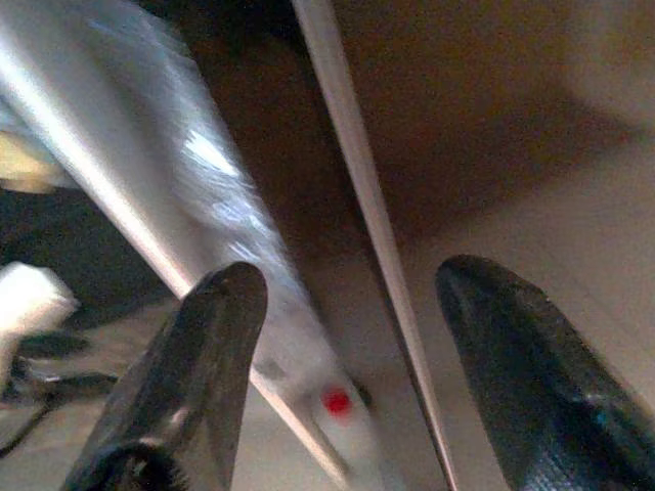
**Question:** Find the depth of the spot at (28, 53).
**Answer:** 28.3 cm

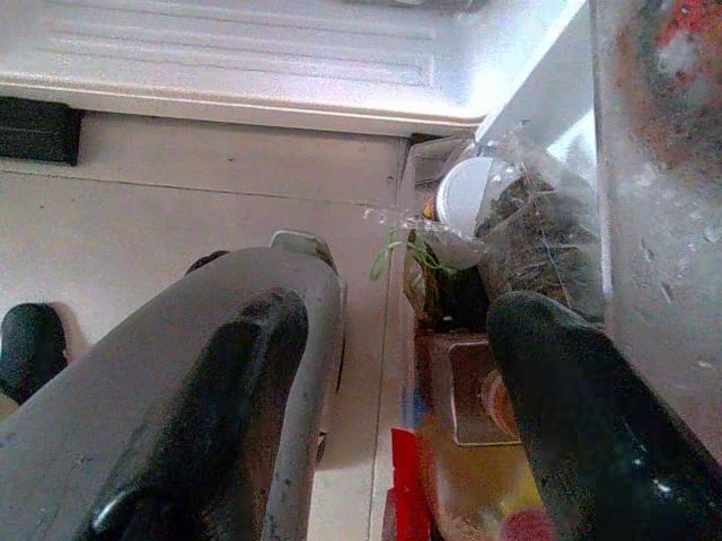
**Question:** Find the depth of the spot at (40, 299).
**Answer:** 56.0 cm

